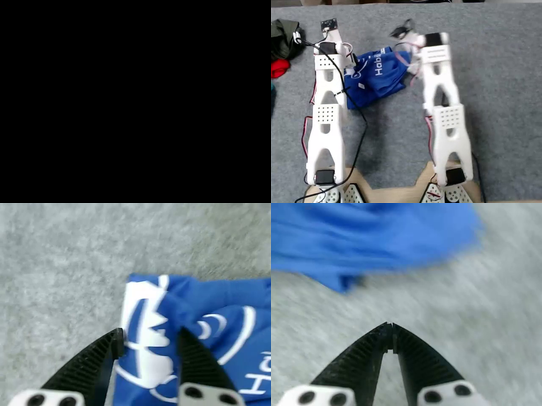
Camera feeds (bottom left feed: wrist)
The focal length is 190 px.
Question: Estimate the distance that separates the blue shirt at (203, 313) and the point at (169, 224). [centimeters] Round it.
Answer: About 6 cm, straight-line.

Question: Depth to the blue shirt at (203, 313), please. [centimeters] Round it.
Answer: It's roughly 12 cm from the lens.

Question: If I'm looking through this camera, how far away is the point at (26, 234)? [centimeters] Round it.
Answer: 12 cm, roughly.

